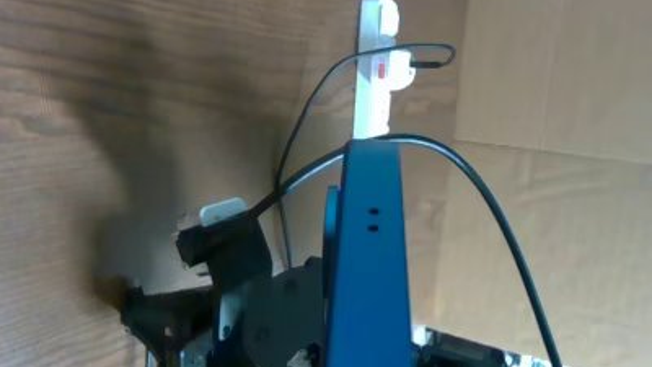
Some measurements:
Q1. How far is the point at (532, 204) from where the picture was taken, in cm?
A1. about 97.3 centimeters

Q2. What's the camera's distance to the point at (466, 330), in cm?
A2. about 105.5 centimeters

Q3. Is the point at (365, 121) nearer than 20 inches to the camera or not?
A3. nope

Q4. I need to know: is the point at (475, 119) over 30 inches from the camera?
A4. yep

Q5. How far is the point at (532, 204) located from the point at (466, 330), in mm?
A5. about 290 millimeters

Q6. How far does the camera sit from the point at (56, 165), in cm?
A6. about 33.1 centimeters

